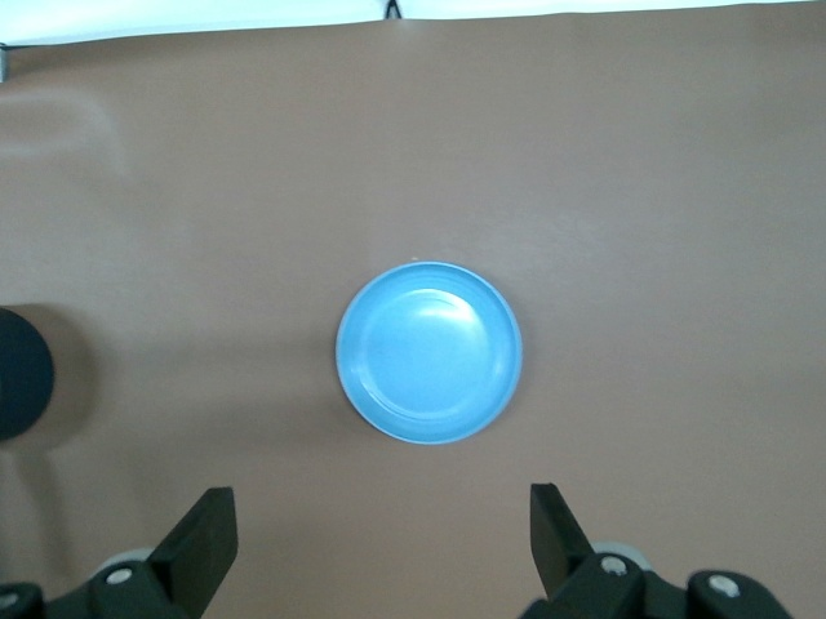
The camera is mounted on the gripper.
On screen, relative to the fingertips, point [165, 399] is higher.
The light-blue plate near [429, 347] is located 39.3 cm from the end effector's fingertips.
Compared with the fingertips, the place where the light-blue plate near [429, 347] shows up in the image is higher.
